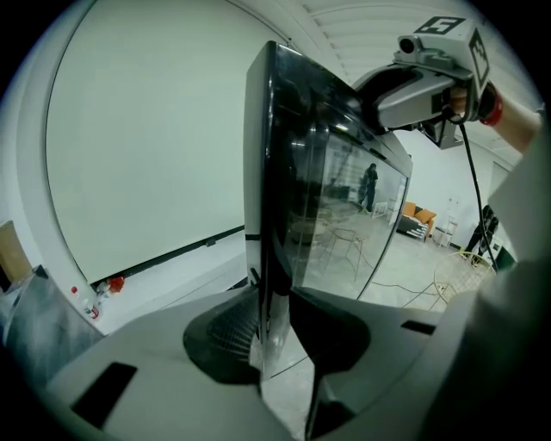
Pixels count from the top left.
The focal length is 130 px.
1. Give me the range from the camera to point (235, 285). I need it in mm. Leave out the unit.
984
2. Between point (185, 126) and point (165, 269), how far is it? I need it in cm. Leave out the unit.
91.9
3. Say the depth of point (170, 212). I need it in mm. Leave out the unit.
659
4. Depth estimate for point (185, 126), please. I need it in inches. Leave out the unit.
22.0
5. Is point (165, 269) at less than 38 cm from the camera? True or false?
False
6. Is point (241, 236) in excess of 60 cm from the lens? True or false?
True
